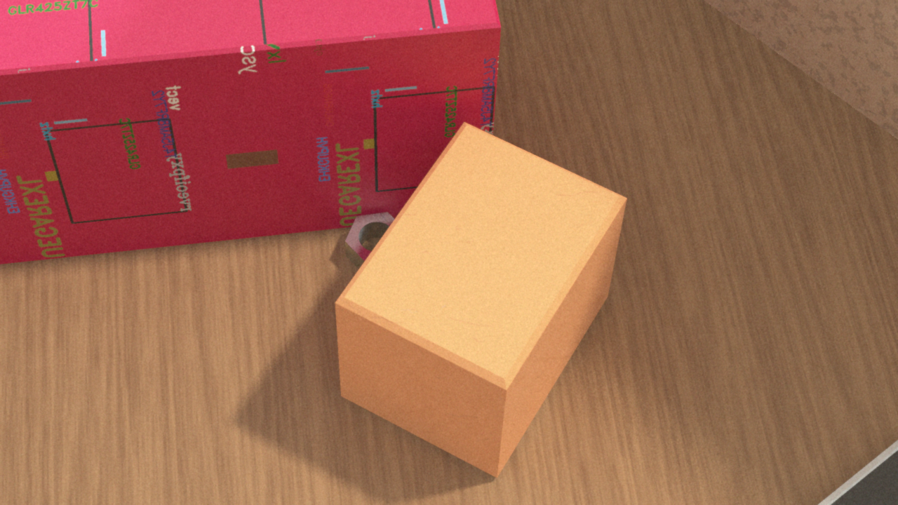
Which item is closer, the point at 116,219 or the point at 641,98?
the point at 116,219

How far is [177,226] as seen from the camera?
1.288 feet

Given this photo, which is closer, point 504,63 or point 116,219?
point 116,219

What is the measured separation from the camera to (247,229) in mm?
397

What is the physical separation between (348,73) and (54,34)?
0.060 metres

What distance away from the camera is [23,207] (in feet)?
1.239

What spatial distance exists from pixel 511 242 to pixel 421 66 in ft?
0.137

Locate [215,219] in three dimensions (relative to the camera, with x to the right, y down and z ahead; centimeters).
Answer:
(-5.4, -0.8, 39.2)

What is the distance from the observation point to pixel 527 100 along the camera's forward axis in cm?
42.6

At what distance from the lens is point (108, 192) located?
37.7 cm

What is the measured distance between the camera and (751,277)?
399 mm

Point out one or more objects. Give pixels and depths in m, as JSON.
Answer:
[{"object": "block", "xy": [478, 297], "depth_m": 0.344}]

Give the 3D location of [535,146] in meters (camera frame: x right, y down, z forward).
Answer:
(0.021, -0.026, 0.418)

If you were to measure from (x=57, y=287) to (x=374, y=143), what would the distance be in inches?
3.27

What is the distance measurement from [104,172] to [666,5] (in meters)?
0.159

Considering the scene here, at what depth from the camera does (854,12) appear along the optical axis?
40.5 cm

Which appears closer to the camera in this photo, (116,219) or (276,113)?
(276,113)

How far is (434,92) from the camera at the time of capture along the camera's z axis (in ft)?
1.195
